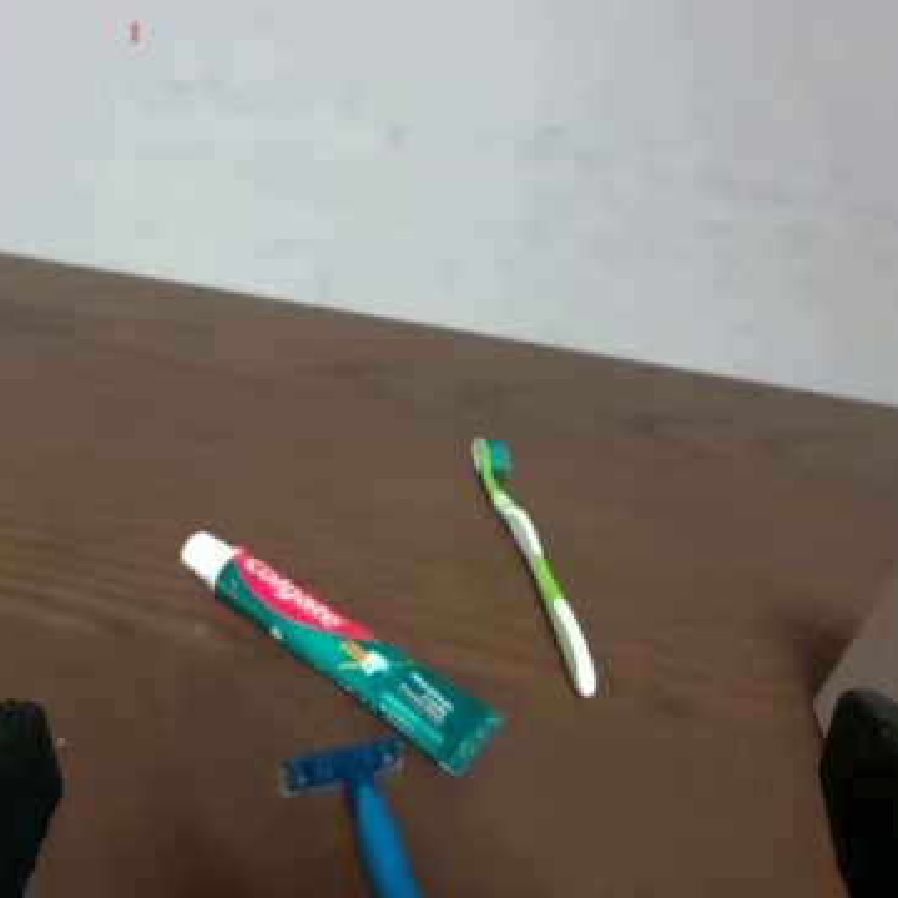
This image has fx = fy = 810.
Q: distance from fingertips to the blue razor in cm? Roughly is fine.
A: 20cm
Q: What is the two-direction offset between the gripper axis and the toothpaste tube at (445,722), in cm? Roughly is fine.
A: 1cm right, 14cm down
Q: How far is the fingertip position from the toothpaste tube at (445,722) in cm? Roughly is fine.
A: 21cm
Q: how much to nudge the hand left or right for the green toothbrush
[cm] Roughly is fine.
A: 4cm right
